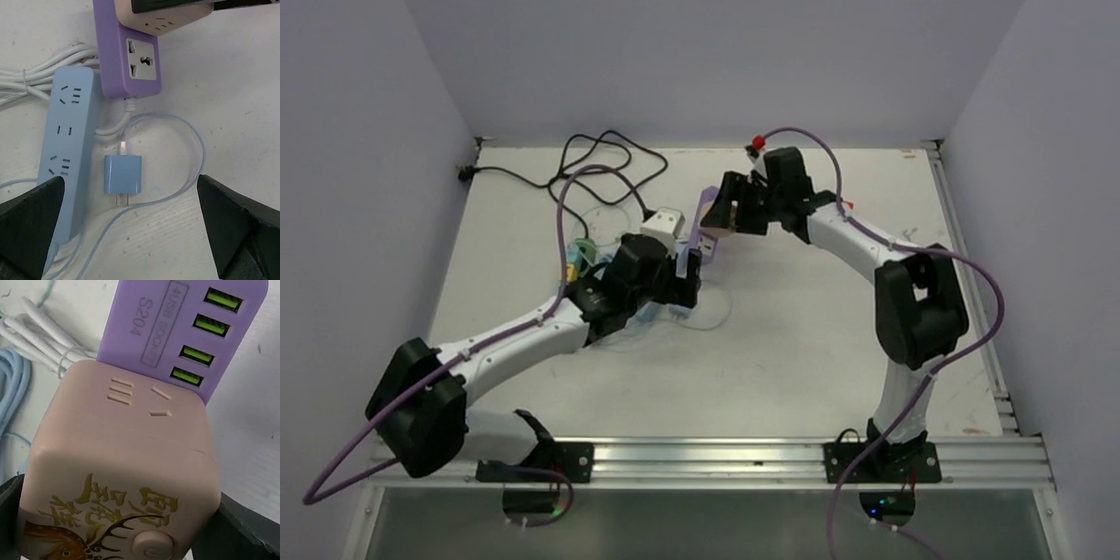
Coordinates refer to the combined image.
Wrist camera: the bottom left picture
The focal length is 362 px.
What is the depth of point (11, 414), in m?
0.366
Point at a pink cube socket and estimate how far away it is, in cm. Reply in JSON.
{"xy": [117, 481], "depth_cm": 10.6}
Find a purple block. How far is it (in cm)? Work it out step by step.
Position in the image: (186, 308)
Endpoints: (119, 282), (245, 331)
Size in the image = sqrt((245 - 119)^2 + (331 - 282)^2) = 135 px
Actual size ≈ 4.8 cm
Depth = focal length * actual size / size in the image = 362 * 4.8 / 135 = 12.9 cm
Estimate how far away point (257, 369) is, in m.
0.222
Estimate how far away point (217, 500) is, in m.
0.106
